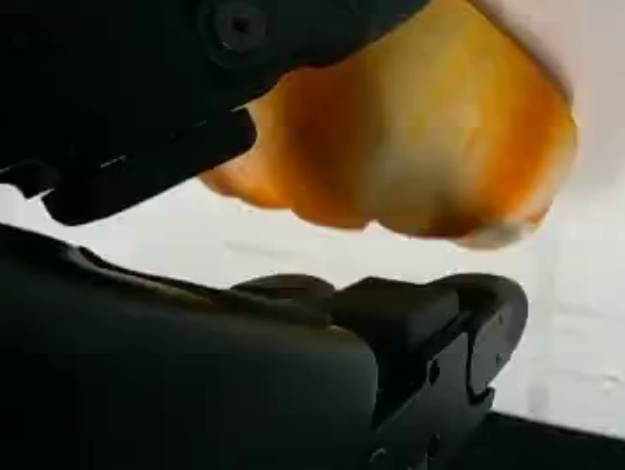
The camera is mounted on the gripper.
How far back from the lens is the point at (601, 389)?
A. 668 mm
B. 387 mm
B
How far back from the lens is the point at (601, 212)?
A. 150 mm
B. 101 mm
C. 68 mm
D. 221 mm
D
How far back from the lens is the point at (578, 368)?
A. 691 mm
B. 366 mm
B
